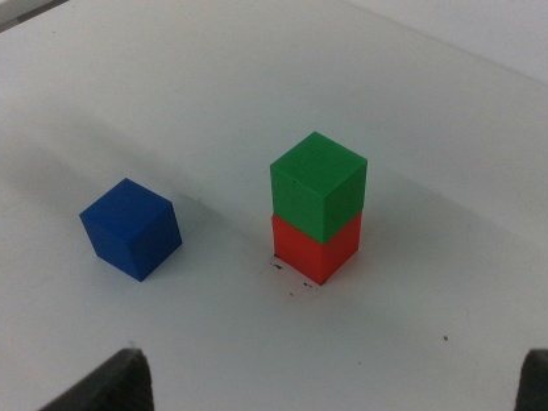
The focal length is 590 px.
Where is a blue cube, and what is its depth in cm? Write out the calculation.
Location: (131, 223)
Edges: (102, 195), (162, 260)
Span in pixels = sqrt((162 - 102)^2 + (260 - 195)^2) = 88 px
Physical span: about 6.8 cm
Distance from the camera = focal length * physical span / span in pixels = 590 * 6.8 / 88 = 45.6 cm
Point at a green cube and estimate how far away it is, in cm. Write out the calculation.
Location: (318, 175)
Edges: (292, 225), (342, 146)
Span in pixels = sqrt((342 - 292)^2 + (225 - 146)^2) = 93 px
Physical span: about 6.8 cm
Distance from the camera = focal length * physical span / span in pixels = 590 * 6.8 / 93 = 43.1 cm
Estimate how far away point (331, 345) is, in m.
0.437
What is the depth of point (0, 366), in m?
0.422
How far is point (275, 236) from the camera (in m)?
0.472
